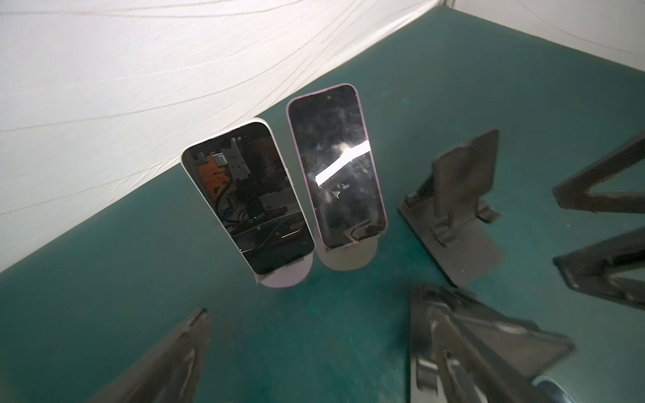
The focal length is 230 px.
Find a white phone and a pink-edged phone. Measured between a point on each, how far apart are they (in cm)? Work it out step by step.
White phone: pixel (246, 199), depth ~ 19.5 cm
Pink-edged phone: pixel (337, 170), depth ~ 22.4 cm
Offset in the image plane ~ 8.5 cm
Depth offset = 22.4 - 19.5 = 2.9 cm
Distance = sqrt(offset in the image plane**2 + depth offset**2) = sqrt(8.5**2 + 2.9**2) = 9.0 cm
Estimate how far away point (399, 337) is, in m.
0.24
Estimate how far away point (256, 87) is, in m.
0.43
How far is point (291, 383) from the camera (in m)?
0.23
